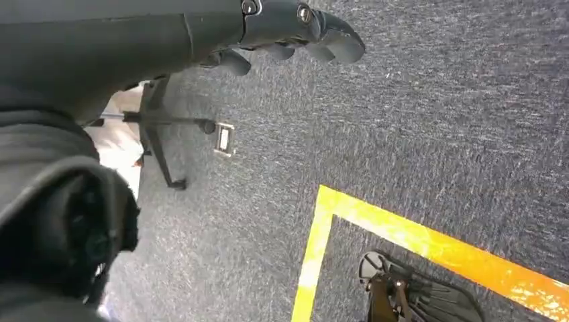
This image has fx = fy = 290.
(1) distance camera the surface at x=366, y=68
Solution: 57.3 cm
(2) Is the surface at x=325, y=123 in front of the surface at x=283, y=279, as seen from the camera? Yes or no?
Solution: Yes
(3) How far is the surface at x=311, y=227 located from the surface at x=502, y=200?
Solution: 37.8 cm
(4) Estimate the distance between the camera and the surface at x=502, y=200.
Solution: 42.6 cm
